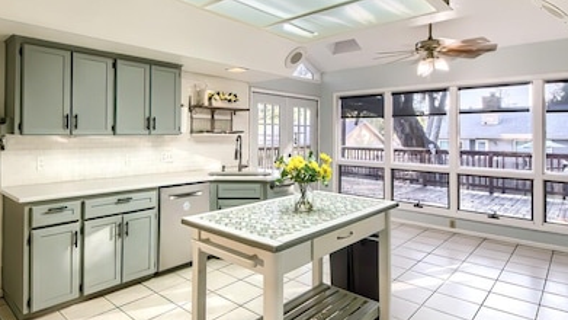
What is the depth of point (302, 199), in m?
2.391
